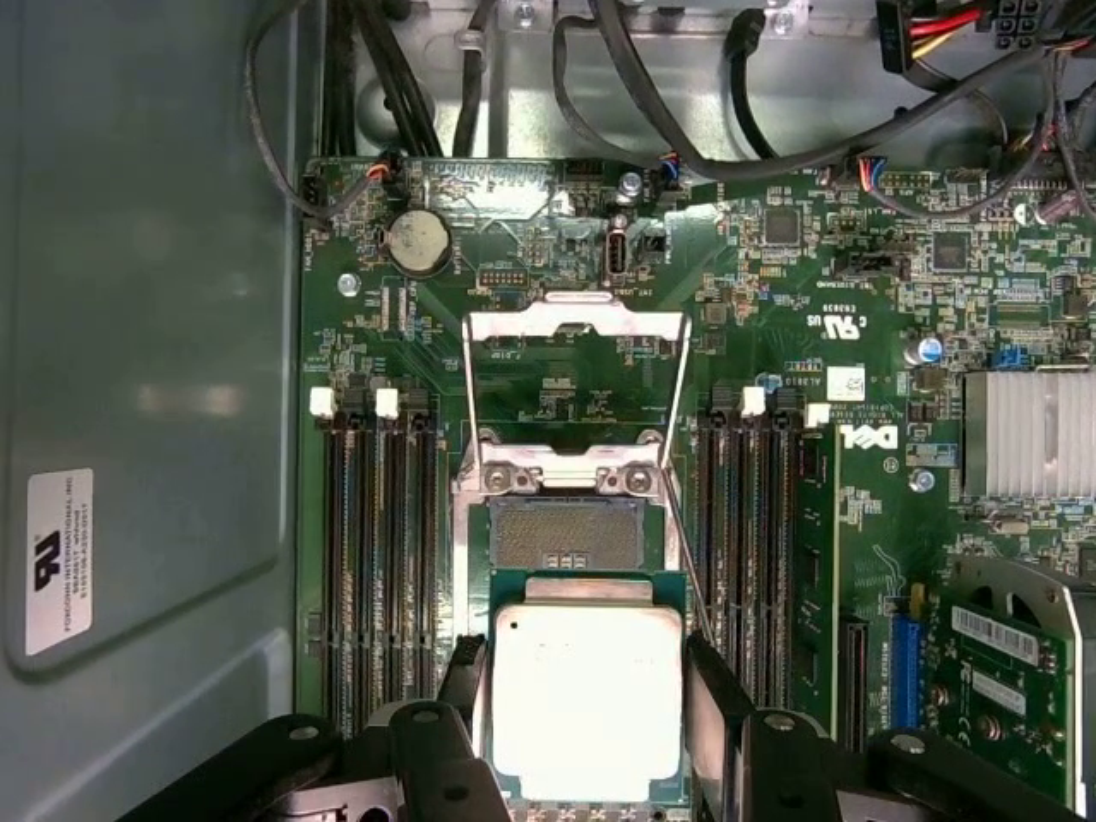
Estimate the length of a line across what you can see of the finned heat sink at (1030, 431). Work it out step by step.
Real size ≈ 4.1 cm
Opposite edges: (1030, 372), (1030, 497)
Apparent size = 497 - 372 = 125 px
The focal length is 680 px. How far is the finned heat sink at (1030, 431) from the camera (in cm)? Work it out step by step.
Depth = focal length × real size / apparent size = 680 × 4.1 / 125 = 22.3 cm
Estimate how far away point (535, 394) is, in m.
0.228
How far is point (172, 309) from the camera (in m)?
0.151
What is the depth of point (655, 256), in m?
0.226
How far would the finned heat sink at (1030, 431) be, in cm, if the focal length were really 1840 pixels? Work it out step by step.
Depth = focal length × real size / apparent size = 1840 × 4.1 / 125 = 60.4 cm
